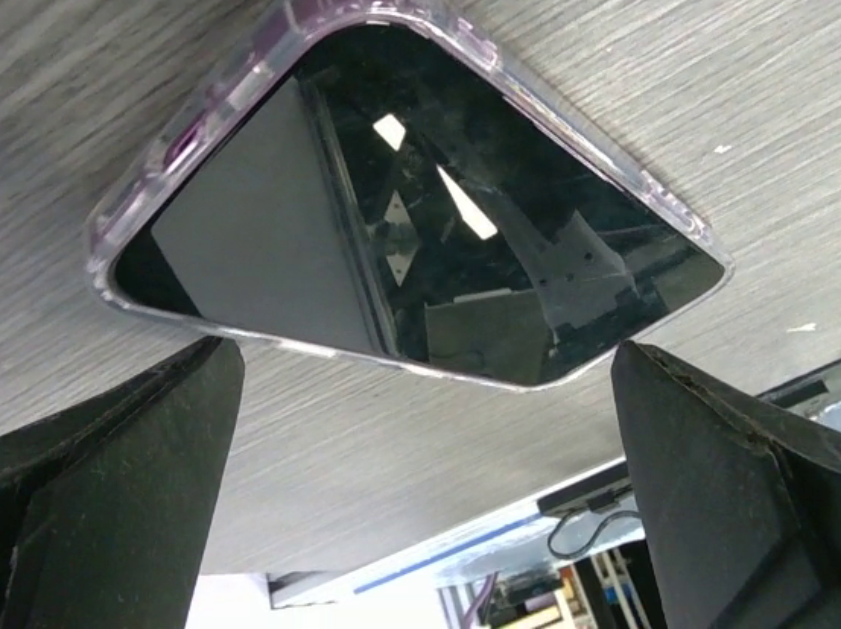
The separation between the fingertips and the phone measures 1.9 in.
